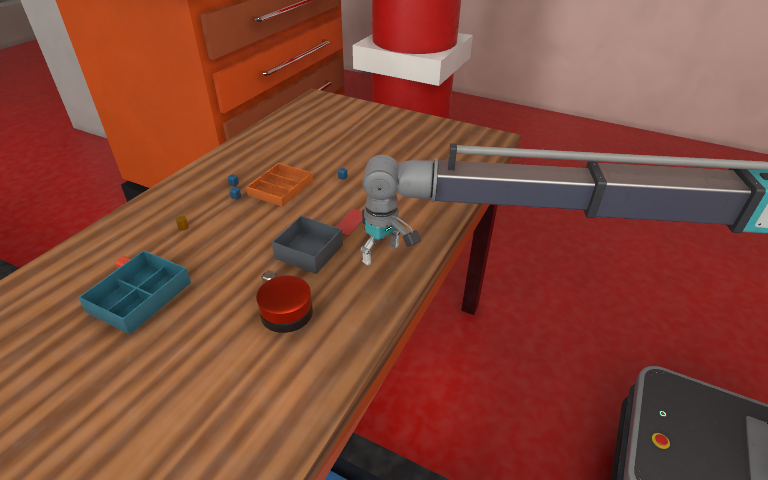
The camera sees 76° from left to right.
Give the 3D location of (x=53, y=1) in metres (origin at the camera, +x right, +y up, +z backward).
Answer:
(-1.926, 1.390, -2.868)

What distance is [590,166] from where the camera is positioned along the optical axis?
91.0cm

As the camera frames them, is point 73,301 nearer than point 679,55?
Yes

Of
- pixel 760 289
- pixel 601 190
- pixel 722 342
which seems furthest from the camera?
pixel 760 289

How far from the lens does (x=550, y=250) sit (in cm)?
252.6

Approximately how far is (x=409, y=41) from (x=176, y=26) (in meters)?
1.051

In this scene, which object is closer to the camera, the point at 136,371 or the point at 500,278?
the point at 136,371

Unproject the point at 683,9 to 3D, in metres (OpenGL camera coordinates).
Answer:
(1.895, 1.458, -3.114)

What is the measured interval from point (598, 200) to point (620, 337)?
4.695 feet

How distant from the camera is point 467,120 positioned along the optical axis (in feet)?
12.139

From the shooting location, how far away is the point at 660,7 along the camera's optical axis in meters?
3.162

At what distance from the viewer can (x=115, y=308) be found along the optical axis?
102.1 cm

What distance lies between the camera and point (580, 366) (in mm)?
1966

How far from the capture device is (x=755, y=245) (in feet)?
8.456

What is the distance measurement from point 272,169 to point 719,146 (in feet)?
10.970

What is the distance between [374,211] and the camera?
3.131ft

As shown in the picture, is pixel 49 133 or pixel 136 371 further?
pixel 49 133

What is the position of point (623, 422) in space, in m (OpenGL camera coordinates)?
(0.810, -0.617, -1.664)

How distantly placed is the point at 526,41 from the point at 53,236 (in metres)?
3.318

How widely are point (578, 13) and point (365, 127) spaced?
2471 millimetres

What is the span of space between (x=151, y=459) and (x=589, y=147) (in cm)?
330.7

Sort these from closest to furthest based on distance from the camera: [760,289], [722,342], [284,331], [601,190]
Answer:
[601,190], [284,331], [722,342], [760,289]

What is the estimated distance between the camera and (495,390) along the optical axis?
73.83 inches
